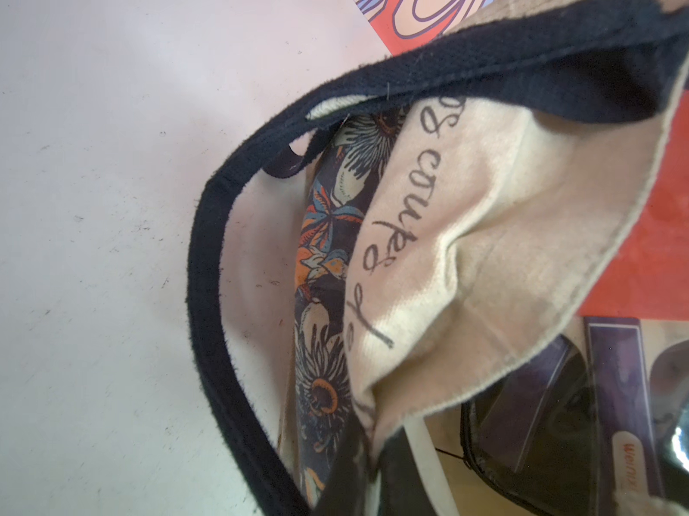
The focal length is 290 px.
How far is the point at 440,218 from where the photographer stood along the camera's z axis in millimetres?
81

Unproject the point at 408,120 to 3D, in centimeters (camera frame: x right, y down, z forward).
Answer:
(2.1, -4.2, 9.2)

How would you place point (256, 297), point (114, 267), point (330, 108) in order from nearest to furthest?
1. point (330, 108)
2. point (114, 267)
3. point (256, 297)

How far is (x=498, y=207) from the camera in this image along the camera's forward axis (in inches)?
3.14

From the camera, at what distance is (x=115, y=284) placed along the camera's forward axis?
159 millimetres

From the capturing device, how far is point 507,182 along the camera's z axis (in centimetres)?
7.9

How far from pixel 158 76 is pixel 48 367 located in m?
0.172

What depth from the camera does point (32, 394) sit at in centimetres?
13.3

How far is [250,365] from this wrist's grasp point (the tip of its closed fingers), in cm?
11.1

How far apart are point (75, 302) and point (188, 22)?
0.677 feet

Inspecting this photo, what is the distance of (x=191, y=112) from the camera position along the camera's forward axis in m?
0.211

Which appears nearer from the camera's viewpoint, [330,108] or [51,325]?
[330,108]

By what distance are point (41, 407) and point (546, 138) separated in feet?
0.696

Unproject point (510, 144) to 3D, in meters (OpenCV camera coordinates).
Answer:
(0.046, -0.029, 0.076)

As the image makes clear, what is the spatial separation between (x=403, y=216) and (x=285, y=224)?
6.18 inches

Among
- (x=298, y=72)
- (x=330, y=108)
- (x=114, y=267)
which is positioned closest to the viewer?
(x=330, y=108)

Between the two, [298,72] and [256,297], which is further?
[298,72]

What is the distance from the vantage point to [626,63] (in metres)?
0.063

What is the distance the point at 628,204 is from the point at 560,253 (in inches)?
0.68

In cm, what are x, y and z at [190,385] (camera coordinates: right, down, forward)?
(-8.2, 6.5, 16.5)

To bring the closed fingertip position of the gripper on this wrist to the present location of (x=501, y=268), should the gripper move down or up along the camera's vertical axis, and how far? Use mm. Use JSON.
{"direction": "up", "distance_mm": 47}

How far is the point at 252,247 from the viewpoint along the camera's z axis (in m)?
0.207

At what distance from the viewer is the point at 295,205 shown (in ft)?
0.787

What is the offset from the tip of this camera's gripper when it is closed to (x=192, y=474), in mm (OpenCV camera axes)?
(-84, 54, 59)

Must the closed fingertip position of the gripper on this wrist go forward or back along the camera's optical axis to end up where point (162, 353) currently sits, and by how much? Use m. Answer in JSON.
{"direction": "forward", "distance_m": 0.066}

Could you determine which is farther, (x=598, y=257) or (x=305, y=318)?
(x=305, y=318)

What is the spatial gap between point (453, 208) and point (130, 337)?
0.166m
